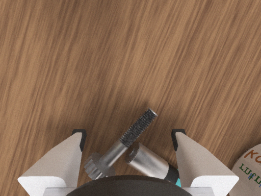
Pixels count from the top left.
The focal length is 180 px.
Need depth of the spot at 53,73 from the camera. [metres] It's about 0.123 metres away.
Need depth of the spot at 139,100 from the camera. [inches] It's 5.4 inches away.
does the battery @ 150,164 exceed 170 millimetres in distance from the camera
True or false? False
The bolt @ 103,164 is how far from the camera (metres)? Roughly 0.126 metres from the viewpoint.
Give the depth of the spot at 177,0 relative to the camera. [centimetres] 12.4 centimetres or so.
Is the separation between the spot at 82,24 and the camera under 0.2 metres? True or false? True
